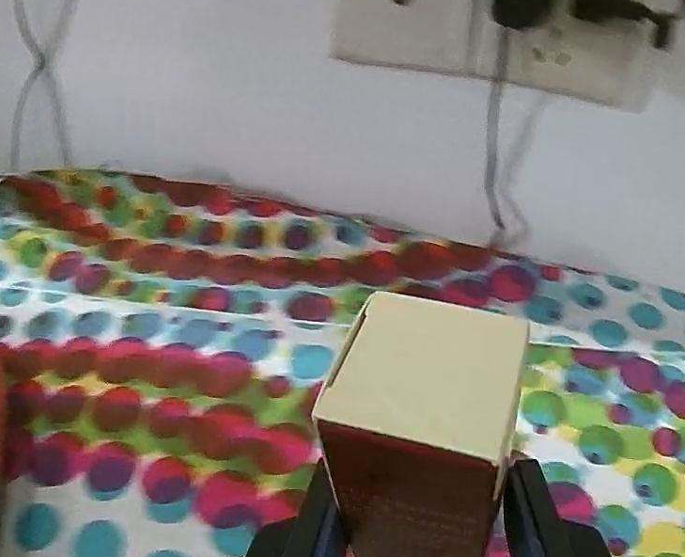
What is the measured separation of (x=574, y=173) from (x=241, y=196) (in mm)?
222

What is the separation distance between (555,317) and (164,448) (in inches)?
8.88

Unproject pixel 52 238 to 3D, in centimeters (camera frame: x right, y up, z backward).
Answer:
(-21.1, 3.2, -38.1)

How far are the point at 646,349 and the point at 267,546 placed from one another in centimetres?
27.9

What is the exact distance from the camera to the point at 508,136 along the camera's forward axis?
0.329 m

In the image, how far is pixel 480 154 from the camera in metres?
0.341

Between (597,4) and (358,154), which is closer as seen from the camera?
(597,4)

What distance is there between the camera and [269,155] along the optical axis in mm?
389

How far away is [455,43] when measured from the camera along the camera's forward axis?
11.86 inches

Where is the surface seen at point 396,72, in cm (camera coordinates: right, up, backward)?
(3.0, 12.2, -32.8)

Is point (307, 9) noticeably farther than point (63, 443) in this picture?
Yes

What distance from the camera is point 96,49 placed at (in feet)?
1.256

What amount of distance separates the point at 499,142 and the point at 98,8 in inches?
11.78

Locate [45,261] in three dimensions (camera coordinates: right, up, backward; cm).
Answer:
(-21.1, 1.6, -37.1)

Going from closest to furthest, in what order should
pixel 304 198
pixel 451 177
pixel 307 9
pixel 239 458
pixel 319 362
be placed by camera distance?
pixel 239 458, pixel 319 362, pixel 307 9, pixel 451 177, pixel 304 198

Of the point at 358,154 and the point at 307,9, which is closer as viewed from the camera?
the point at 307,9

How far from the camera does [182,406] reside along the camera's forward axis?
27.2 centimetres

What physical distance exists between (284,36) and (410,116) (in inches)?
3.69

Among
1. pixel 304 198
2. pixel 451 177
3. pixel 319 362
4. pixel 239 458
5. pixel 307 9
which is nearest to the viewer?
pixel 239 458

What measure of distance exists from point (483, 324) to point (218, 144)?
1.120ft

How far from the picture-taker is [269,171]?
39.6cm

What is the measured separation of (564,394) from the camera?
0.895 ft

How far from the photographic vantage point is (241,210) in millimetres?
392
